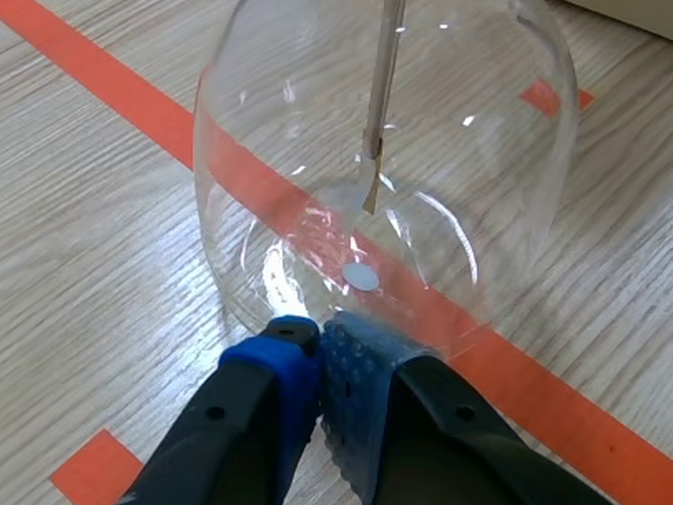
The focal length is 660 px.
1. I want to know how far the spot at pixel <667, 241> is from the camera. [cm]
22.2 centimetres
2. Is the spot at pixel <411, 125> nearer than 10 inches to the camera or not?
yes
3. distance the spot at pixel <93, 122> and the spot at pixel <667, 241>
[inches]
8.2 inches
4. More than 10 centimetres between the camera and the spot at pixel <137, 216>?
yes
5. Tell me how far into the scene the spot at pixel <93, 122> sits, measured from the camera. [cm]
25.2 centimetres
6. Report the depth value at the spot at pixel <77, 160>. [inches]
9.4 inches
